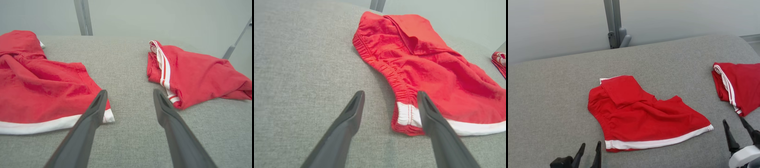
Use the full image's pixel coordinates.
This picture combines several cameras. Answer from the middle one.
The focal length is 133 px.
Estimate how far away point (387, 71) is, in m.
0.176
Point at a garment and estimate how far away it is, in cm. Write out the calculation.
Position in the image: (430, 67)
Edges: (357, 29), (479, 134)
Size in the image = sqrt((479 - 357)^2 + (134 - 29)^2) = 161 px
Real size: about 24.4 cm
Distance from the camera = focal length * real size / size in the image = 133 * 24.4 / 161 = 20.2 cm
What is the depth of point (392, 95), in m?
0.181
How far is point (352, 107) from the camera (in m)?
0.092
